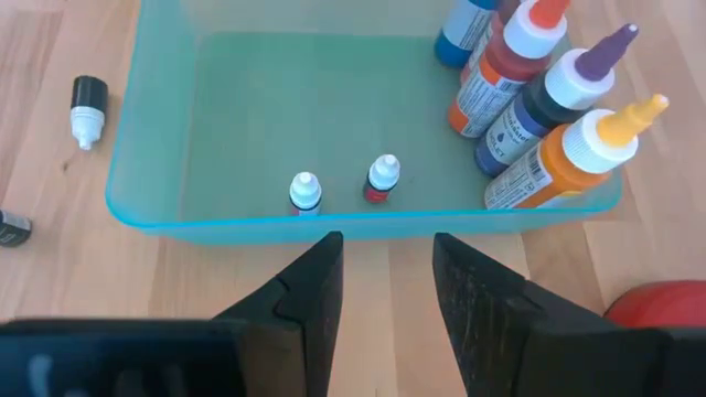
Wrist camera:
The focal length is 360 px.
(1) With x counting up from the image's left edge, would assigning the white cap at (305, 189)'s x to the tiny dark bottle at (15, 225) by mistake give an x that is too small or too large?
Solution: too large
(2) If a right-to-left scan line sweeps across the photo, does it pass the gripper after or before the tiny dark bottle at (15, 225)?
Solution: before
